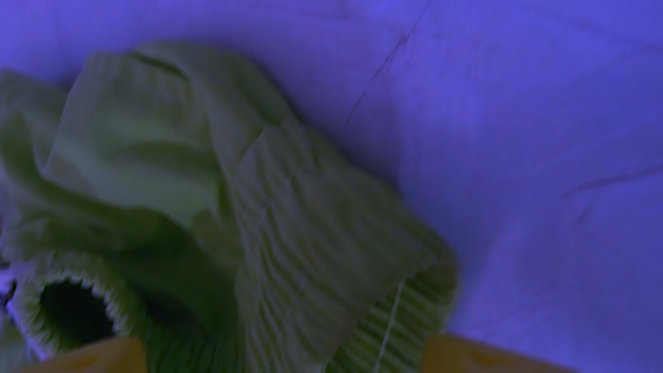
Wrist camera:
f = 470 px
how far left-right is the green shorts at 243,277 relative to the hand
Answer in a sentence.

In the left-right direction, the green shorts at 243,277 are displaced from the claw by 0.4 in to the left.

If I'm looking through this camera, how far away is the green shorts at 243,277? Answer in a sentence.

The range from the camera to the green shorts at 243,277 is 4.8 in.

